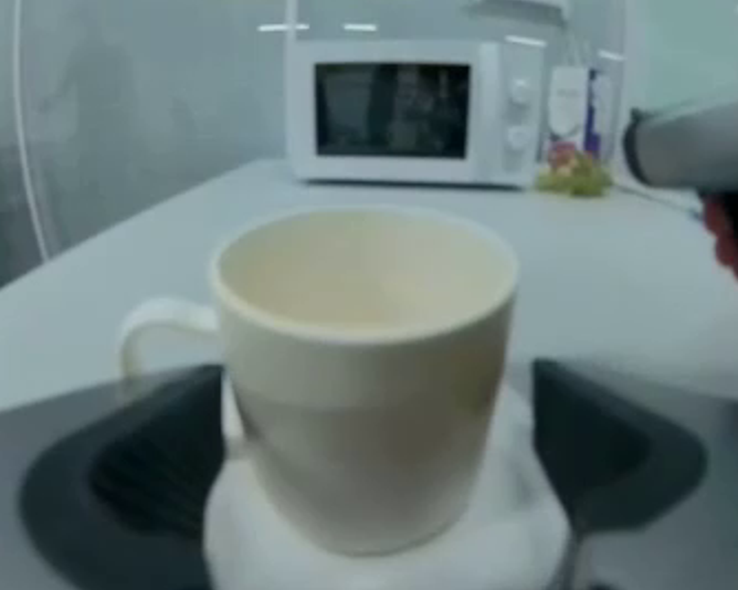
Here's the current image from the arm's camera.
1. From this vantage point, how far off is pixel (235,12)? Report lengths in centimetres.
65.8cm
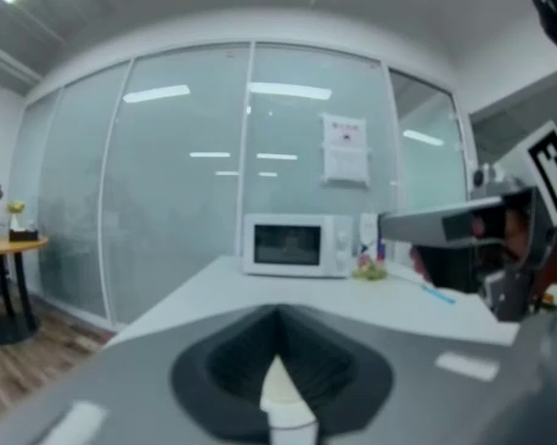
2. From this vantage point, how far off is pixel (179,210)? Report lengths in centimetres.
104.9cm
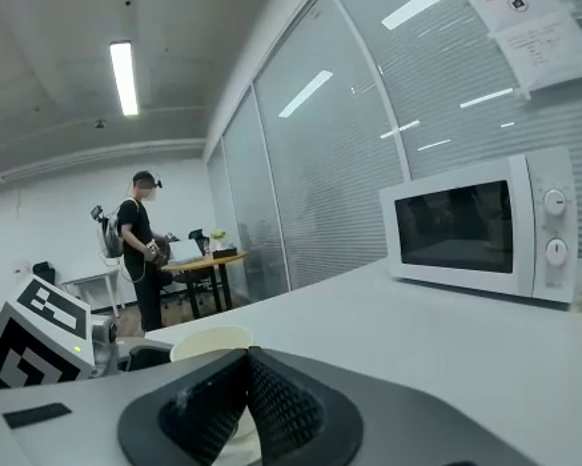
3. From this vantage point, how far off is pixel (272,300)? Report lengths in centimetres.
53.5cm
